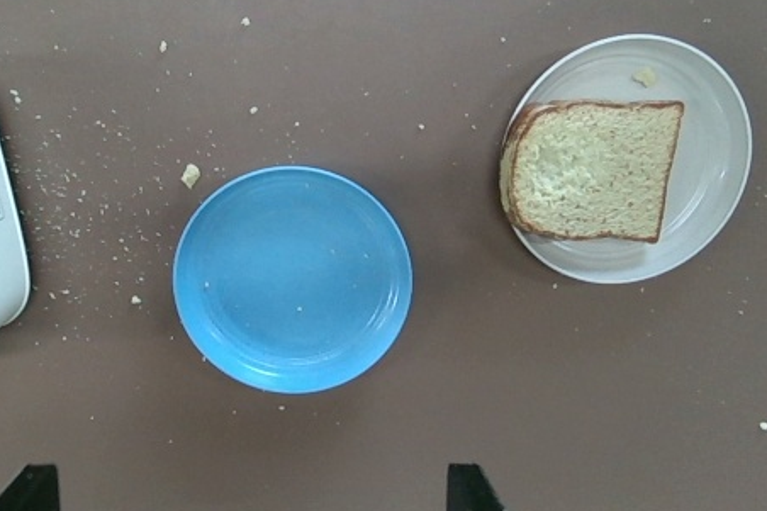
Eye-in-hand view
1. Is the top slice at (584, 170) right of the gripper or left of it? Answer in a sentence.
The side of the gripper that the top slice at (584, 170) is on is the right.
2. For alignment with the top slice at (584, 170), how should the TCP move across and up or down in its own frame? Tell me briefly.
Go 231 mm right and 78 mm up.
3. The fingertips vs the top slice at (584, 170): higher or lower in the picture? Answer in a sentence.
The fingertips are lower in the picture.
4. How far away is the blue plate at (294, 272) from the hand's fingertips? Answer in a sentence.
The blue plate at (294, 272) is located 398 mm from the end effector's fingertips.
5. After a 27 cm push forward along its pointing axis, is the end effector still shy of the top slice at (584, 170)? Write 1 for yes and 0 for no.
1
